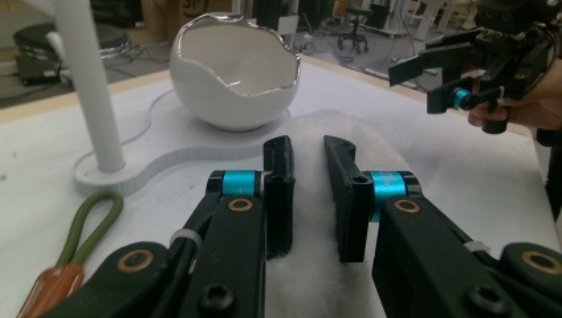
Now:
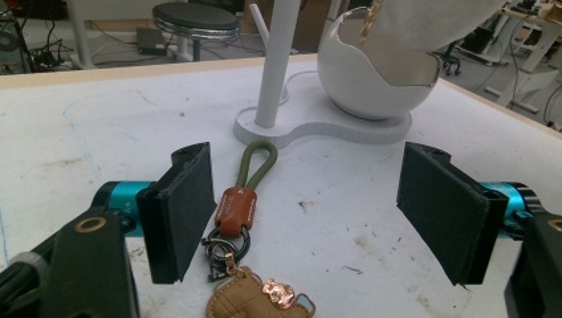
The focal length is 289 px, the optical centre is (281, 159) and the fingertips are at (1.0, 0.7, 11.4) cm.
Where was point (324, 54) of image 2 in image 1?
[174, 72]
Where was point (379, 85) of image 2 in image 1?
[234, 97]
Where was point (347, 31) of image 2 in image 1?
[189, 43]
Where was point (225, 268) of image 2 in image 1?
out of view
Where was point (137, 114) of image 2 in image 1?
out of view
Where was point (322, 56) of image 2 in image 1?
[173, 73]
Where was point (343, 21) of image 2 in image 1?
[184, 33]
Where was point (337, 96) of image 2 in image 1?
[201, 114]
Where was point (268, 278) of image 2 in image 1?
out of view
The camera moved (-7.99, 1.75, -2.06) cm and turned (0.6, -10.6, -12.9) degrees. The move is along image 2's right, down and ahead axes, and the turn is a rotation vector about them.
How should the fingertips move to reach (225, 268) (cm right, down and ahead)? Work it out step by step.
Same point in image 1: out of view, so can't triangulate
Estimated depth ≈ 16.8 cm
Right of the camera = (x - centre x) · depth / focal length = (225 - 281) · 16.8 / 289 = -3.3 cm
Down from the camera = (y - centre y) · depth / focal length = (268 - 159) · 16.8 / 289 = 6.3 cm
From the fingertips = (right, down, depth) - fingertips = (-3.3, 6.3, 16.8) - (1.0, 0.7, 11.4) = (-4.3, 5.6, 5.4) cm
Between the fingers? no
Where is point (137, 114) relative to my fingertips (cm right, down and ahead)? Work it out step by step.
Same point in image 1: out of view, so can't triangulate
Estimated depth ≈ 27.7 cm
Right of the camera = (x - centre x) · depth / focal length = (137 - 281) · 27.7 / 289 = -13.8 cm
Down from the camera = (y - centre y) · depth / focal length = (114 - 159) · 27.7 / 289 = -4.3 cm
From the fingertips = (right, down, depth) - fingertips = (-13.8, -4.3, 27.7) - (1.0, 0.7, 11.4) = (-14.8, -5.0, 16.3) cm
Between the fingers? no
